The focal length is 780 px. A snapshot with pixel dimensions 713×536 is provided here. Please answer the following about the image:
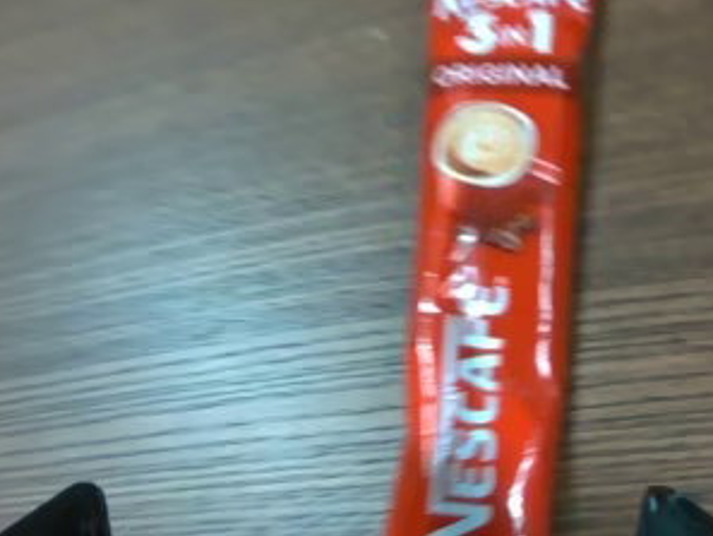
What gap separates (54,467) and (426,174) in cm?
11.0

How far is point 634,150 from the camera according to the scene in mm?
145

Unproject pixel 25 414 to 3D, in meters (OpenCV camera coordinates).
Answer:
(-0.079, 0.035, 0.188)

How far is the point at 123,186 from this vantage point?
0.191 meters

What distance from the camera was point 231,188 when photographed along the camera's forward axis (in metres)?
0.178

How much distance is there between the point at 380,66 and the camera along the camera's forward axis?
6.67 inches

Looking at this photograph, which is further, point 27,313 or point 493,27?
point 27,313

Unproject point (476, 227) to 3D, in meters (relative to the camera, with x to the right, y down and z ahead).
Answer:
(0.022, -0.008, 0.142)

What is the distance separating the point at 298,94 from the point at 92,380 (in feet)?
0.268

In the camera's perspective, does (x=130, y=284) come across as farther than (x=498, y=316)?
Yes

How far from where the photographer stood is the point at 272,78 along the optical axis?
180 millimetres

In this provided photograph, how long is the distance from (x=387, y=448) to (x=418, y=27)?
3.50 inches

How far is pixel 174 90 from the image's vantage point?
0.191 m

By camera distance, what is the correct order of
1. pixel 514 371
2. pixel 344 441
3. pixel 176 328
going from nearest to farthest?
pixel 514 371 → pixel 344 441 → pixel 176 328

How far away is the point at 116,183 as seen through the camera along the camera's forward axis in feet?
0.629

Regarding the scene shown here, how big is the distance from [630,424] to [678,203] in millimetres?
41

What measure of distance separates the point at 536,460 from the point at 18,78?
0.554 ft

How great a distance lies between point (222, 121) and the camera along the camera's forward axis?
0.183 m

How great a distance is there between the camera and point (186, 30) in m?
0.192

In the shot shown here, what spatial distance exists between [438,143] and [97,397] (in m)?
0.098

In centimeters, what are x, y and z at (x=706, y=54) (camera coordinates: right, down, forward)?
(6.6, -4.0, 14.3)

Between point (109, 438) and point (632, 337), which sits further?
point (109, 438)

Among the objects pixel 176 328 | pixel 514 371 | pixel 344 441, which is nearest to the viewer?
pixel 514 371
